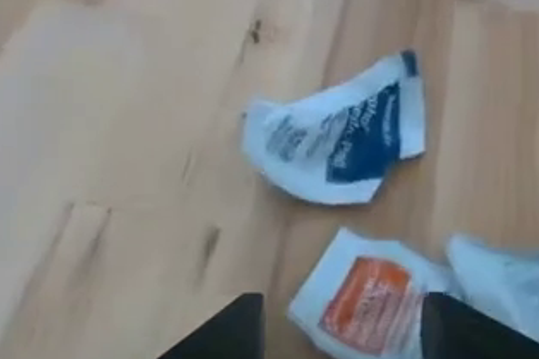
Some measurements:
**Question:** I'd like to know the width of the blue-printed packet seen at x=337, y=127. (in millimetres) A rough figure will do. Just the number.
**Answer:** 45

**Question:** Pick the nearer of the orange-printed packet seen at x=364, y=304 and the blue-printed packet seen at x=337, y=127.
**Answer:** orange-printed packet

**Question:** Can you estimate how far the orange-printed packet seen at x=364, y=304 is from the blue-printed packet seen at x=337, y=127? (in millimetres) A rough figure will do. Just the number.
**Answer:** 48

